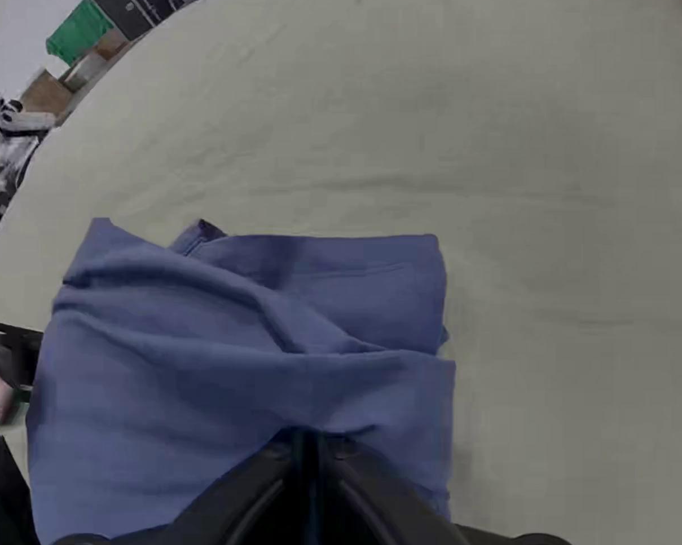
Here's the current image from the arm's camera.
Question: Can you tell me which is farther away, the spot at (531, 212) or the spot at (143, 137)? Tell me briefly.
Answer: The spot at (143, 137), by depth.

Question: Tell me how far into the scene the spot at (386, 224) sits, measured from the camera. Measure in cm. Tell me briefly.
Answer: Roughly 16.6 cm.

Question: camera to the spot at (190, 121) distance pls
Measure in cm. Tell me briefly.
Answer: Somewhere near 30.3 cm.

